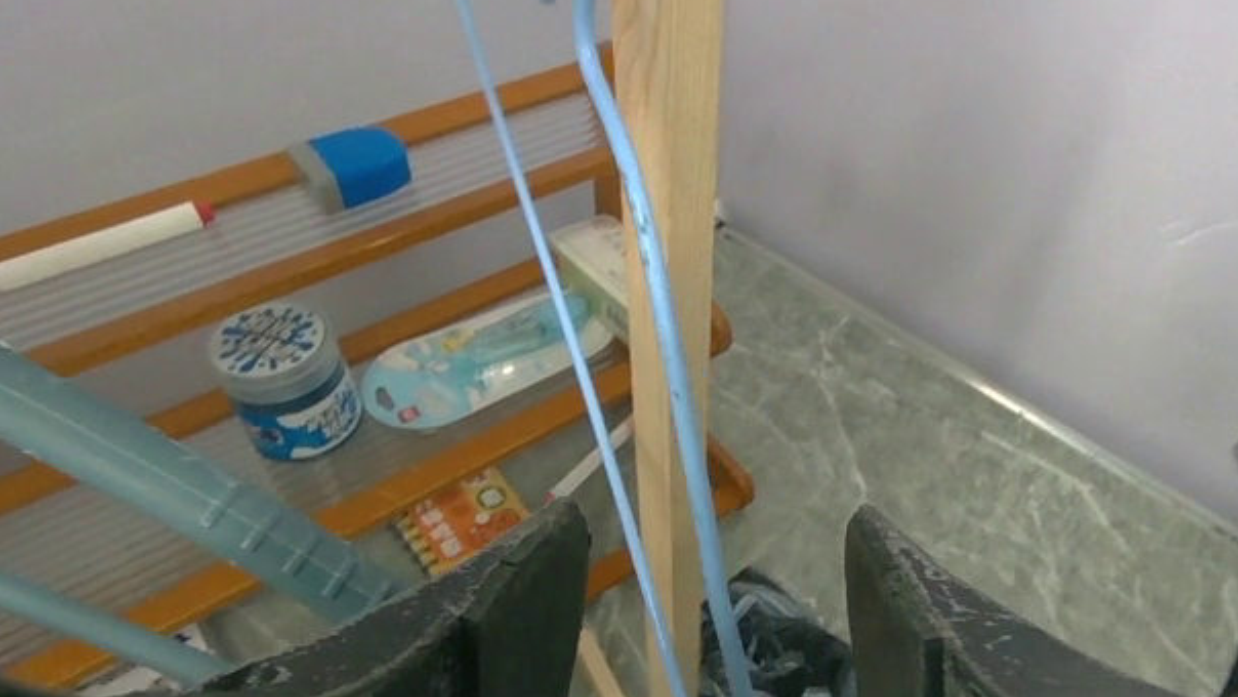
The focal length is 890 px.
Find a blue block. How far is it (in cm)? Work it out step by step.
Position in the image: (351, 162)
Opposite edges: (308, 180), (406, 150)
Span in pixels = √((406 - 308)² + (180 - 150)²) = 102 px
Actual span ≈ 5.1 cm
Distance = focal length · actual span / span in pixels = 890 · 5.1 / 102 = 44.5 cm
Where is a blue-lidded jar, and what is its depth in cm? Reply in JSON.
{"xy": [277, 359], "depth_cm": 47.4}
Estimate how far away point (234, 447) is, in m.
0.52
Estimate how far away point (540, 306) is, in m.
0.59
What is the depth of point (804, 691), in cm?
55.2
